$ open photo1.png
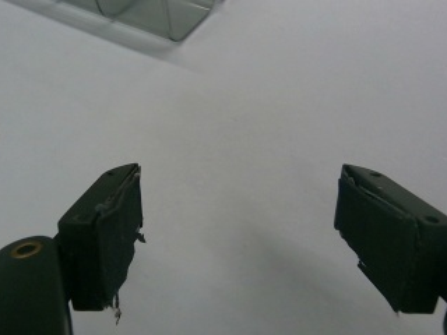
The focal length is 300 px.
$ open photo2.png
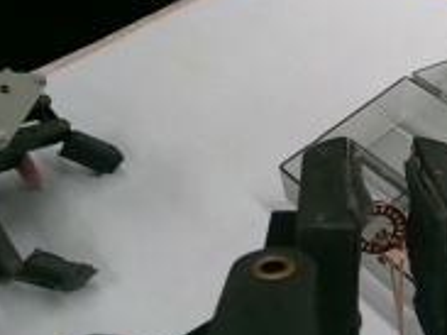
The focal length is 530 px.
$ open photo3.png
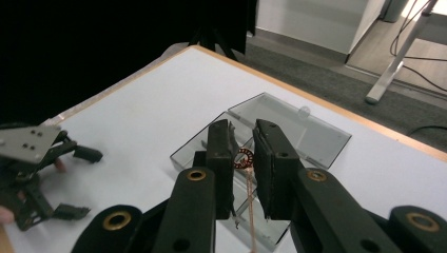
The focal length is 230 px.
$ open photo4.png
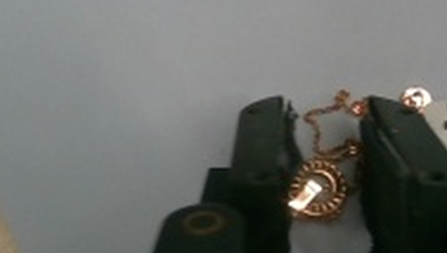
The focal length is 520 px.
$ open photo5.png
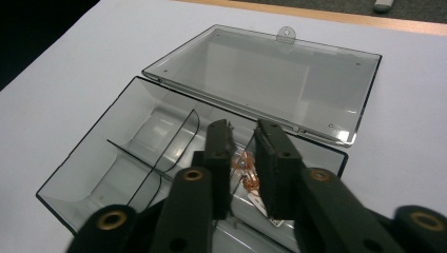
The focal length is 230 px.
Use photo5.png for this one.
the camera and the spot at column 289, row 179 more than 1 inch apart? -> Yes
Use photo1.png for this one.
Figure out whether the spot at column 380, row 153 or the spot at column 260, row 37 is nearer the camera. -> The spot at column 380, row 153
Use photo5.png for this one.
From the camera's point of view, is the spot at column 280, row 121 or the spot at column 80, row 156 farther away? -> The spot at column 80, row 156
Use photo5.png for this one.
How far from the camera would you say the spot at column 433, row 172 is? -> 6.1 inches
